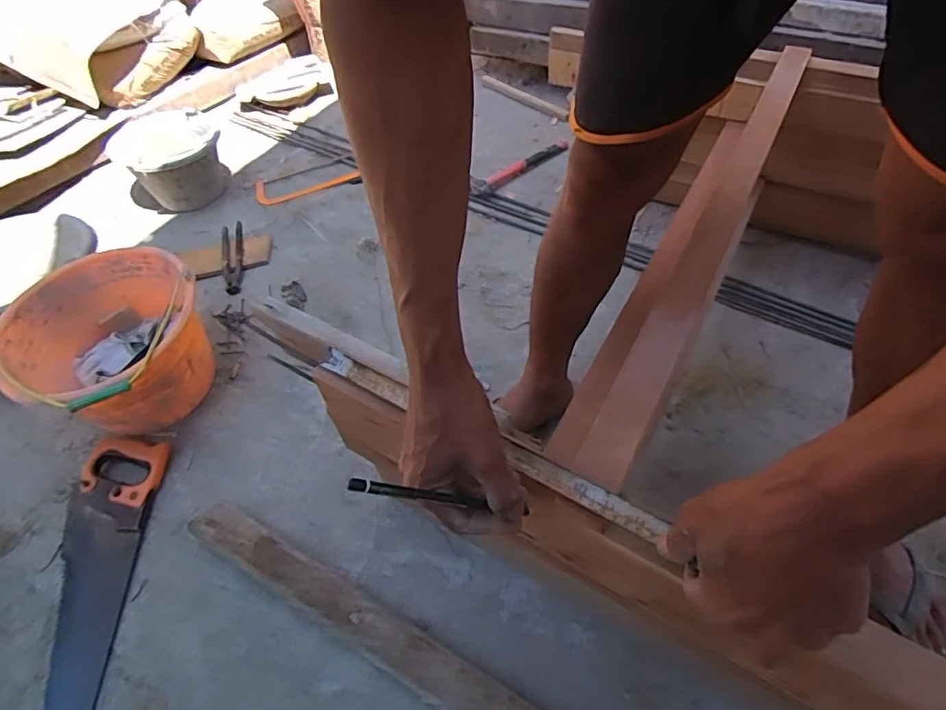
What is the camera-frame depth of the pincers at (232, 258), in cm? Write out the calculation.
Edge pixels: (235, 223), (238, 294)
Actual size across the line of sight ≈ 15.6 cm
Apparent size = √((238 - 235)² + (294 - 223)²) = 71 px
Focal length ≈ 550 px
Distance from the camera = focal length · actual size / apparent size = 550 · 15.6 / 71 = 120.8 cm
